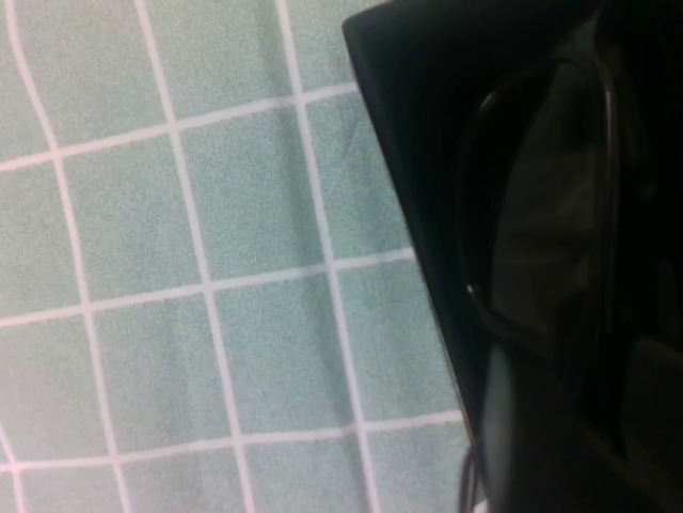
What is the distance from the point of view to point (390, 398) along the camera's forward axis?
0.20 metres

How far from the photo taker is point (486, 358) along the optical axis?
16.7 centimetres

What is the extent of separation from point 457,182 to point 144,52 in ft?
0.37

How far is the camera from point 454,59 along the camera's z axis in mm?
162

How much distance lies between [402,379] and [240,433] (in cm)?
5.6

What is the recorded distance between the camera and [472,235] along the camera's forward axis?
0.17 meters

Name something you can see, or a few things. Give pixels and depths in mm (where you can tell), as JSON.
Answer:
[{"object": "dark lens", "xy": [543, 214]}, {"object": "case wall", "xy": [410, 160], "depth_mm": 170}]

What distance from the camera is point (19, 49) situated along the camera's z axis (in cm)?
21.7

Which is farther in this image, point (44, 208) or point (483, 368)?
point (44, 208)

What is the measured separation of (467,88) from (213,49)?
0.09 meters

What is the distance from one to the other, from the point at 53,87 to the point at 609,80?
0.561ft

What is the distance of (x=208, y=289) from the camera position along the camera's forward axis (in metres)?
0.21

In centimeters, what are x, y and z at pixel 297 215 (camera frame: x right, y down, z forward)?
(-1.3, -1.7, 20.3)

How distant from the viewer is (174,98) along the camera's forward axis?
0.21 meters

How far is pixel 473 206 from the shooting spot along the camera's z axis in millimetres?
167

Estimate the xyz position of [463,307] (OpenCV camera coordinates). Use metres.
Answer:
(0.033, 0.010, 0.170)

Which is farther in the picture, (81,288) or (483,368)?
(81,288)
